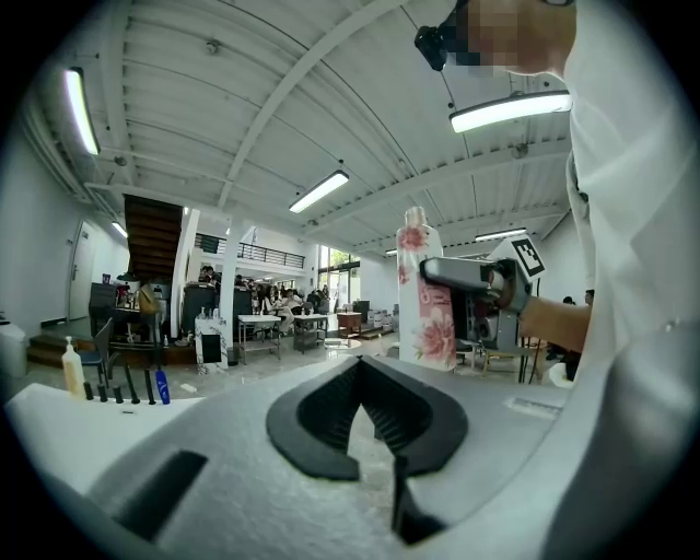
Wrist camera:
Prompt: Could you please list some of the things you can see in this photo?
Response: There are gripper jaws, a floral bottle, a pump bottle, pens or markers, tables, a staircase, ceiling lights and several people.

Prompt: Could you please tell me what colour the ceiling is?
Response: White or pale grey

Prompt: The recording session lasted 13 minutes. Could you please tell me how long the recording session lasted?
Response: 13 minutes

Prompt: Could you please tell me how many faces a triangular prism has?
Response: A triangular prism has five faces.

Prompt: How far is it from the spot at pixel (427, 361) over to the bottle near (421, 294), in feet?
Response: 0.2 feet

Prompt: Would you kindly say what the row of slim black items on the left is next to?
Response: The slim black items are next to a pale yellowish bottle with a white top.

